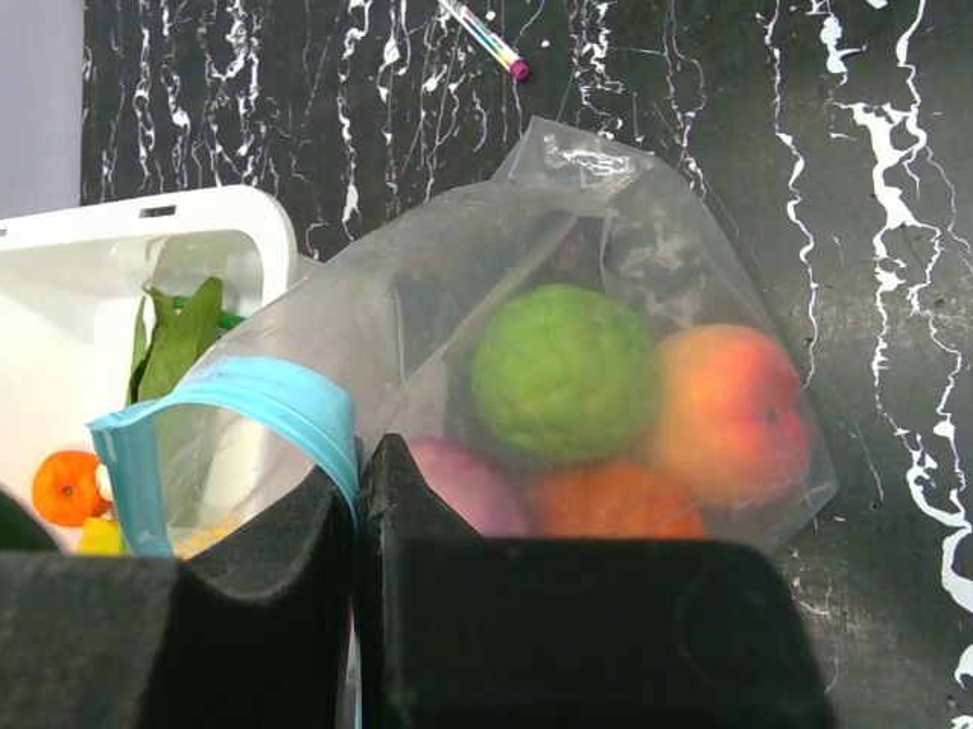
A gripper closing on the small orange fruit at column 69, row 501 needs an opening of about 2.4 inches.
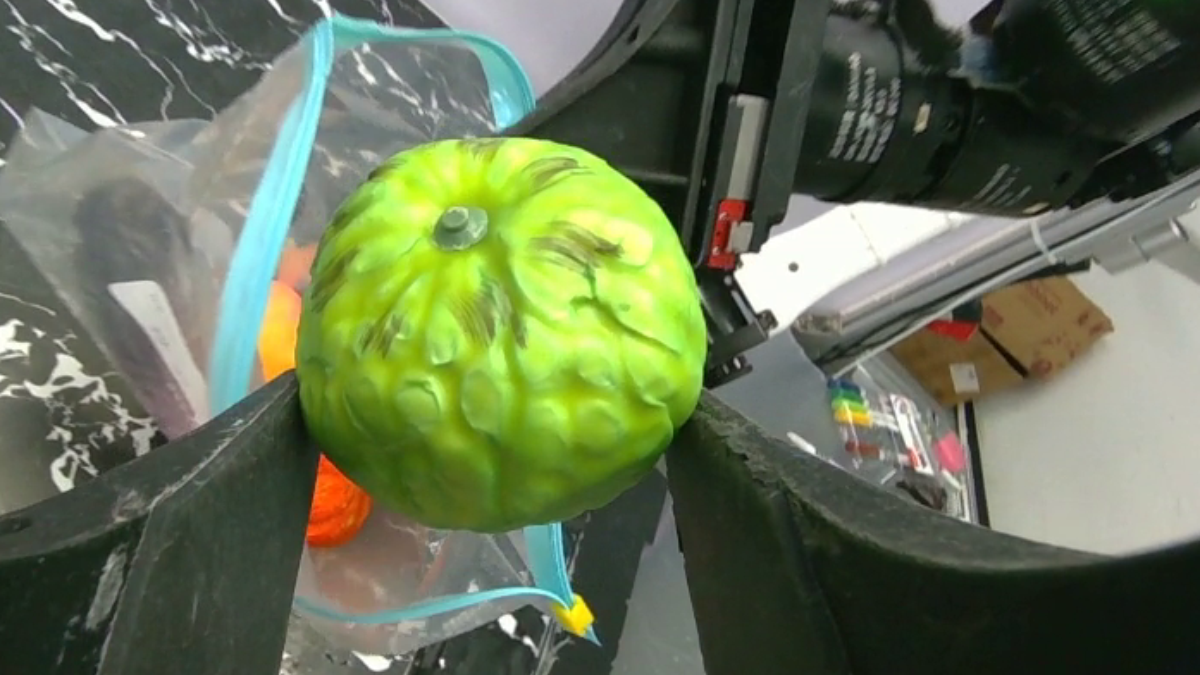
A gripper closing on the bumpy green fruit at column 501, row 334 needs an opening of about 2.5 inches.
